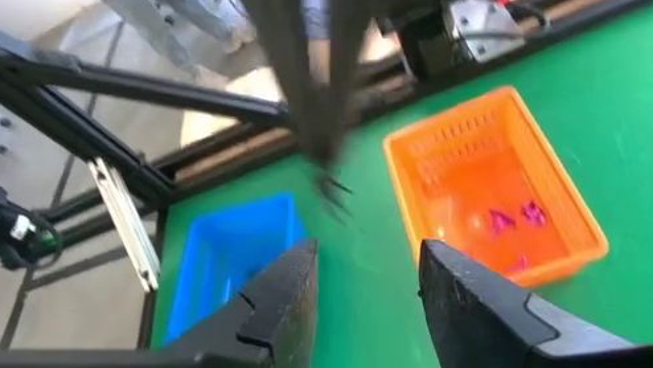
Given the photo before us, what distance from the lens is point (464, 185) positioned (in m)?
0.370

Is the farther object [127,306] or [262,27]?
[127,306]

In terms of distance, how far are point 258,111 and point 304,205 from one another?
10.8 centimetres

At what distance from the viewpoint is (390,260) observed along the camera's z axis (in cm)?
36.7

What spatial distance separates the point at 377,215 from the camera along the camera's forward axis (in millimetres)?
398

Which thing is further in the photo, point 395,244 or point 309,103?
point 395,244

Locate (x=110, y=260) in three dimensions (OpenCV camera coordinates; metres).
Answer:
(-0.919, 0.324, 1.845)

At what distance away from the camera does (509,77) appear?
16.47 inches

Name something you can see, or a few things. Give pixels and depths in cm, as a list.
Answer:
- blue tray (242, 234): 41.9 cm
- orange tray (550, 191): 30.6 cm

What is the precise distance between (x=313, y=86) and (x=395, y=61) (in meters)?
0.371

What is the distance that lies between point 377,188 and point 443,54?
147 mm

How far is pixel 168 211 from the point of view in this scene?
539 millimetres

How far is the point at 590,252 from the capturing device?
0.247 m

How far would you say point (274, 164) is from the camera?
1.637ft

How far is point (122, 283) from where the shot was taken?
1.727 metres

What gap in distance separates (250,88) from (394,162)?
33.4 centimetres

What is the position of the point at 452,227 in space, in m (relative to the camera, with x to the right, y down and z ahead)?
(0.105, 0.036, 0.354)
